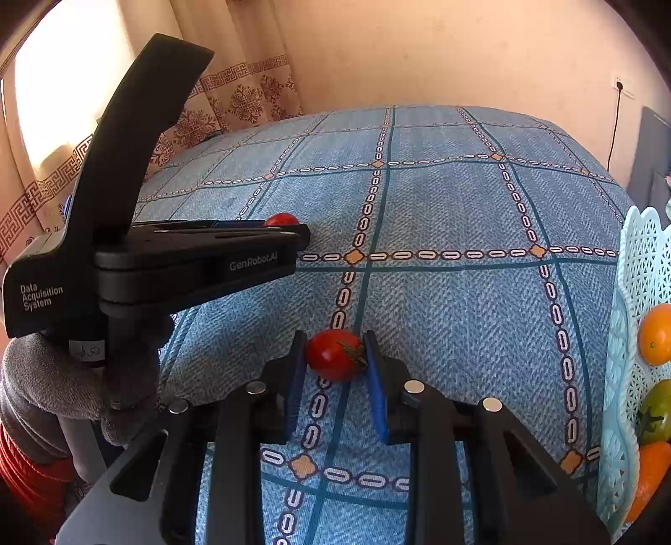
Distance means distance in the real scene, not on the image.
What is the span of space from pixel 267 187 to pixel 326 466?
259 millimetres

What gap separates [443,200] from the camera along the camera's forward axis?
18.7 cm

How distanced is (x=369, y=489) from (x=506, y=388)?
77 millimetres

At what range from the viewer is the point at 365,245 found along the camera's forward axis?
175mm

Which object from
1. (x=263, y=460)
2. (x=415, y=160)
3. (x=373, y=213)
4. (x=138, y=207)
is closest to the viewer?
(x=263, y=460)

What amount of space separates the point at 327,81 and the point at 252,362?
1140 millimetres

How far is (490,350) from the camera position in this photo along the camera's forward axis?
106 mm

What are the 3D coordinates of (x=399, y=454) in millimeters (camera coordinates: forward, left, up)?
(90, -29, -78)

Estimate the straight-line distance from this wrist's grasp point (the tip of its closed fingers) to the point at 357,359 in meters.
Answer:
0.022

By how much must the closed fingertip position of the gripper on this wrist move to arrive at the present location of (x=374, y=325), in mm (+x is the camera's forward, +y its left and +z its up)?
(5, -21, 10)

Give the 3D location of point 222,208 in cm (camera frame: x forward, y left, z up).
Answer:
(26.2, 12.2, 7.5)

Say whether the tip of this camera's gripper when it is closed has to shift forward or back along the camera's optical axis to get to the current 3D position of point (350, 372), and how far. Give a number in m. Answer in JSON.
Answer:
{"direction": "back", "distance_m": 0.020}

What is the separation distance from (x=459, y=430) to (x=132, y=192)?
12.9 cm

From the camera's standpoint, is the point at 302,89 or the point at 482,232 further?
the point at 302,89

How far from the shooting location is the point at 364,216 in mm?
193

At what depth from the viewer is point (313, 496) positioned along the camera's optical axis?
0.083 meters

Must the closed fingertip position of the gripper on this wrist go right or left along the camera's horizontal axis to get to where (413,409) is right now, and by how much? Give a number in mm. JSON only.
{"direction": "right", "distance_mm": 25}

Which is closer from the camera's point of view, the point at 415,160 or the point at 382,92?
the point at 415,160

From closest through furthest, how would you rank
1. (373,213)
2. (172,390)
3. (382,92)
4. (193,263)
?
(193,263) → (172,390) → (373,213) → (382,92)

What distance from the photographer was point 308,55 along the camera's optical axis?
31.03 inches

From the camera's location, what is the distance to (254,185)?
0.278 meters

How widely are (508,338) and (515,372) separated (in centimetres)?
1.9

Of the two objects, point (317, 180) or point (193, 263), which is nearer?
point (193, 263)

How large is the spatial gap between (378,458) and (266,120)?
2.962 ft

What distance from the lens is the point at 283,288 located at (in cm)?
16.7

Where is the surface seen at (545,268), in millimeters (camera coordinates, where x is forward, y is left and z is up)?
(122, -134, 4)

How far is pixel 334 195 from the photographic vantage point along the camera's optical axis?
0.736 feet
